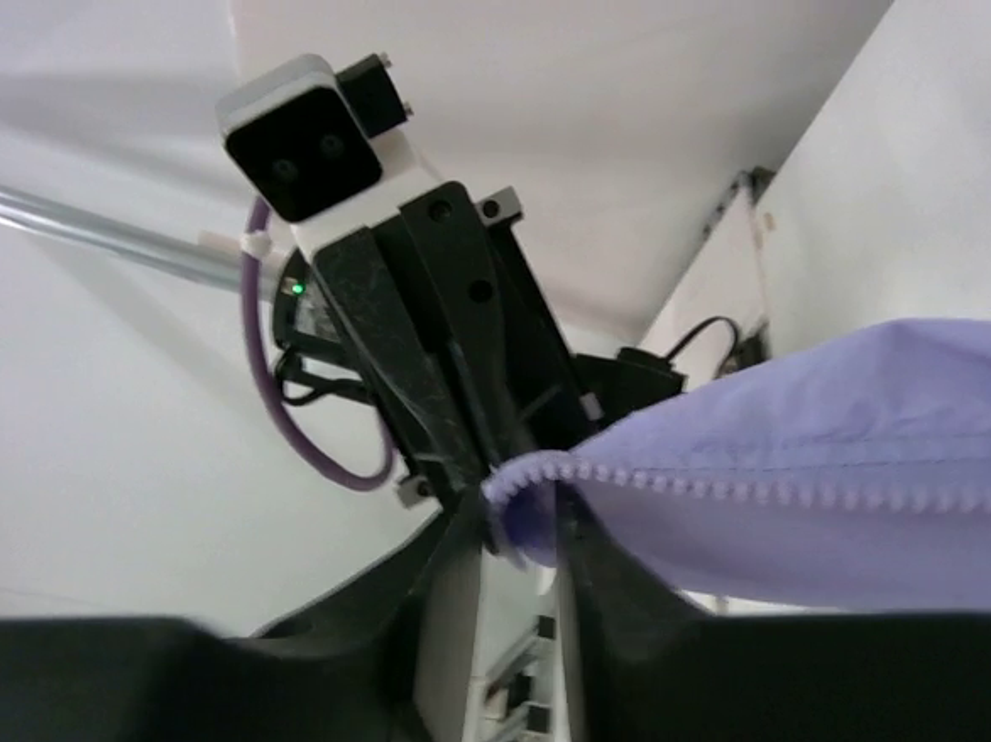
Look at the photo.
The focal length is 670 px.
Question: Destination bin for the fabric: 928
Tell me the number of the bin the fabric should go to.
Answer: Bin 928

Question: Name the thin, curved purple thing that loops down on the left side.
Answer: A cable

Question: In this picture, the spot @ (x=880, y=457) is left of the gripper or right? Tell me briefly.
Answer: Right!

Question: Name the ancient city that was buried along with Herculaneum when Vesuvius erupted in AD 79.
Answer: Pompeii was buried in that eruption.

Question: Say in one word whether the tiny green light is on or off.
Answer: On

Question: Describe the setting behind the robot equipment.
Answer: It is an indoor space with plain, pale walls and a metal pole.

